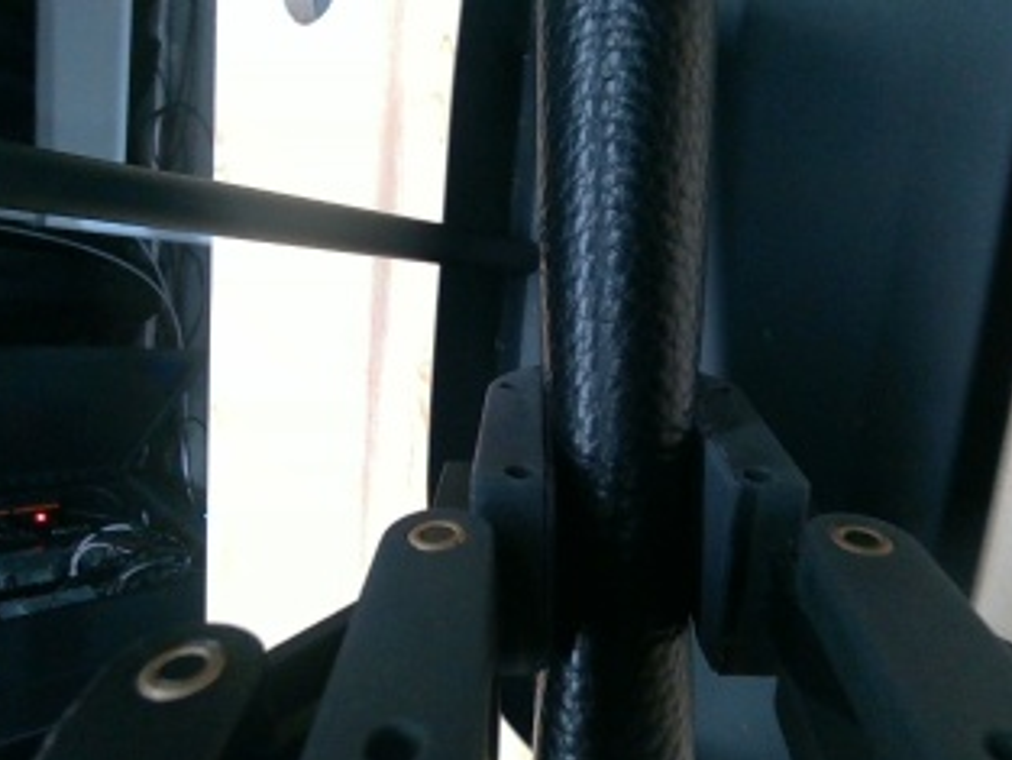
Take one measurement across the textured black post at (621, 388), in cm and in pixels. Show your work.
Physical span ≈ 1.9 cm
Edge pixels: (548, 388), (693, 388)
Apparent span = 693 - 548 = 145 px
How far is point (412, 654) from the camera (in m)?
0.06
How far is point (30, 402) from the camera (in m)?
1.32
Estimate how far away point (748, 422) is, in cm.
9.2
